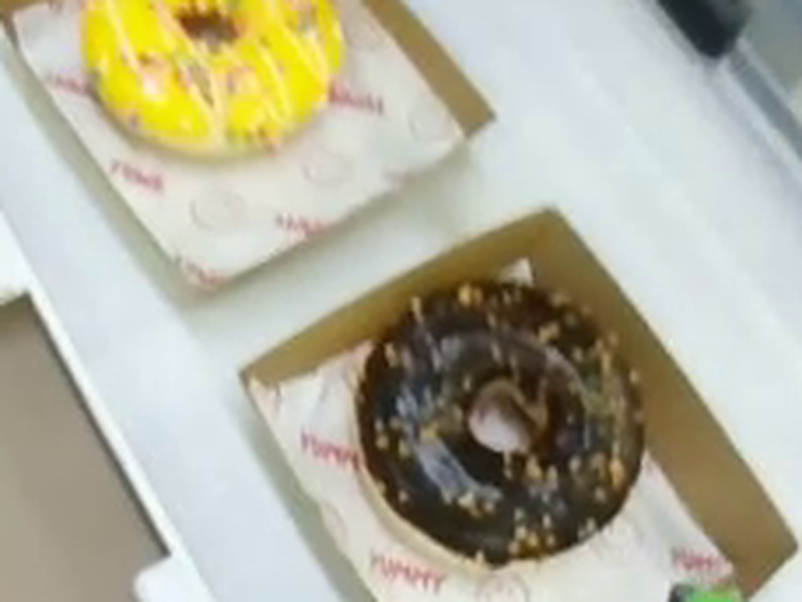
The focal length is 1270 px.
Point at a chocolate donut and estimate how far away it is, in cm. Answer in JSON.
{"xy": [499, 400], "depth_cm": 39.0}
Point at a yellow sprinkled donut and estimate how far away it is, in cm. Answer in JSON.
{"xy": [208, 29], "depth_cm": 44.9}
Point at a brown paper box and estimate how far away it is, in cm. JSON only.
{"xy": [691, 449], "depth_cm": 40.0}
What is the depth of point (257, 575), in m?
0.38
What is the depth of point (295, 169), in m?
0.45
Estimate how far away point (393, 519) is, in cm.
39.5
